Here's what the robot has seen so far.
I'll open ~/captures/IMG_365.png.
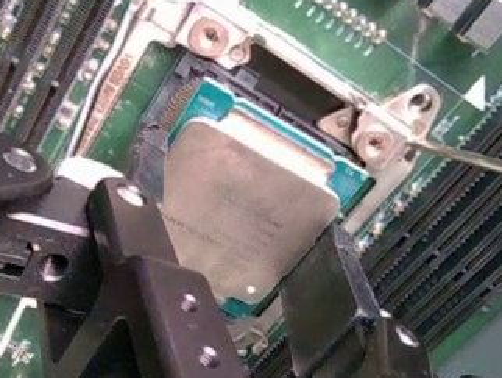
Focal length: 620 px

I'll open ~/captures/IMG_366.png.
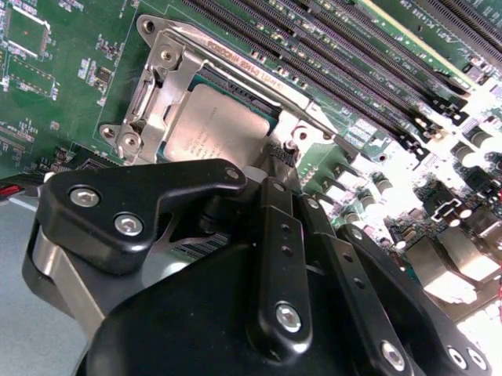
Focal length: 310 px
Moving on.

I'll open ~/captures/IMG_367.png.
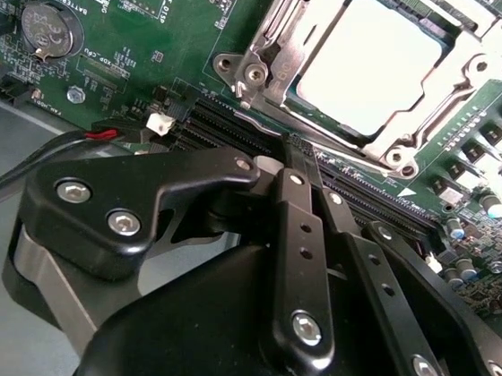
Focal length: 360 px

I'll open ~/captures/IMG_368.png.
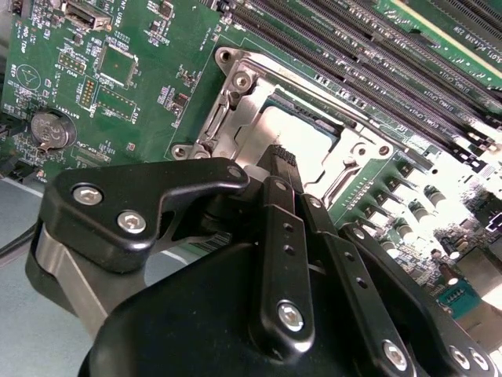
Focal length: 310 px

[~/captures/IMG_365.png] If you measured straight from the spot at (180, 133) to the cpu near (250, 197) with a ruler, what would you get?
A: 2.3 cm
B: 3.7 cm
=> A: 2.3 cm
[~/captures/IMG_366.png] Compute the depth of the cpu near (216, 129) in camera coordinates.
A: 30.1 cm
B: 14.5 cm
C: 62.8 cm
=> B: 14.5 cm
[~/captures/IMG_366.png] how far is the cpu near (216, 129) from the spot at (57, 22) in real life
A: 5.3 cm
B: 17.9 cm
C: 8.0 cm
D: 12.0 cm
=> C: 8.0 cm
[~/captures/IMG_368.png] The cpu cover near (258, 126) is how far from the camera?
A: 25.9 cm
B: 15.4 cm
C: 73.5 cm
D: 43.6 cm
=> B: 15.4 cm
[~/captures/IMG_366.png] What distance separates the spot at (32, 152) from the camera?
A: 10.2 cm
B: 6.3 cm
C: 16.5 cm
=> C: 16.5 cm
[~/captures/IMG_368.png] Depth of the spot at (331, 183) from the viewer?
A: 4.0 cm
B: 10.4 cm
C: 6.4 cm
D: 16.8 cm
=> D: 16.8 cm
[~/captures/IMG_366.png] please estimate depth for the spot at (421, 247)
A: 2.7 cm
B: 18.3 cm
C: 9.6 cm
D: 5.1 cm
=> B: 18.3 cm
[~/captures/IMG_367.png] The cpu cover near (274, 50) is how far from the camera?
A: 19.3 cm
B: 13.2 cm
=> B: 13.2 cm
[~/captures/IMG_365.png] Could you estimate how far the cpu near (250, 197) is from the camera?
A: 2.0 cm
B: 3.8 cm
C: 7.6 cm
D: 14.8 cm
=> D: 14.8 cm
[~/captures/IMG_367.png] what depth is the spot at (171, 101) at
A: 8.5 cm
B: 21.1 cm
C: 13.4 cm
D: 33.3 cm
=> C: 13.4 cm
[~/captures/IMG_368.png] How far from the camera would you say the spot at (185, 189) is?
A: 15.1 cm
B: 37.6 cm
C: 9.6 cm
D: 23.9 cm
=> C: 9.6 cm
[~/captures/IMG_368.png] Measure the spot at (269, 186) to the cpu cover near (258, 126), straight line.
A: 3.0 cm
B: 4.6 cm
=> B: 4.6 cm
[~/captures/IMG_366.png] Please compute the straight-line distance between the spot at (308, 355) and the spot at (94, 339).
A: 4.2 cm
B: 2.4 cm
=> A: 4.2 cm
